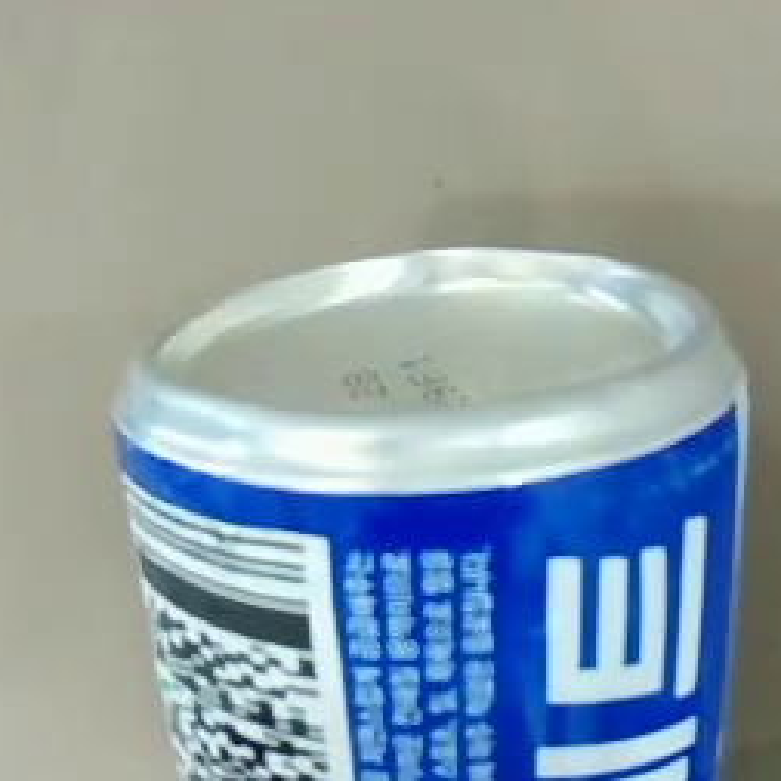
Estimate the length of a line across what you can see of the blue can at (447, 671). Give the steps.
Actual span: about 4.6 cm
Endpoints: (155, 671), (730, 671)
Span in pixels = 730 - 155 = 575 px
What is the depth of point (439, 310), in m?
0.097
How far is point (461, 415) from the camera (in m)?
0.072
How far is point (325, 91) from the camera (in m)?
0.139
